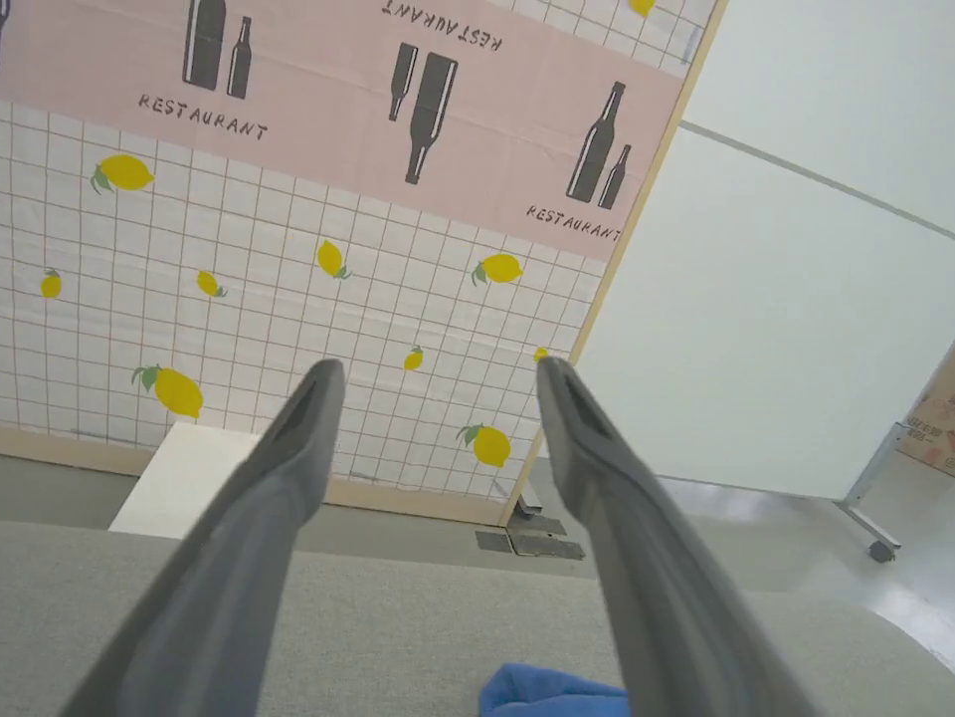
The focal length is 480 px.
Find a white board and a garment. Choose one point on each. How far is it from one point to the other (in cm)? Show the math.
White board: pixel (790, 305), depth ~ 113.8 cm
Garment: pixel (528, 690), depth ~ 32.2 cm
Offset in the image plane ~ 87.9 cm
Depth offset = 113.8 - 32.2 = 81.6 cm
Straight-line distance = sqrt(offset in the image plane**2 + depth offset**2) = sqrt(87.9**2 + 81.6**2) = 119.9 cm
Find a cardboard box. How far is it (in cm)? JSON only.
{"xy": [940, 434], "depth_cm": 219.0}
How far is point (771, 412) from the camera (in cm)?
126.4
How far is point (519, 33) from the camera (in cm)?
69.9
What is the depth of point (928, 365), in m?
1.271
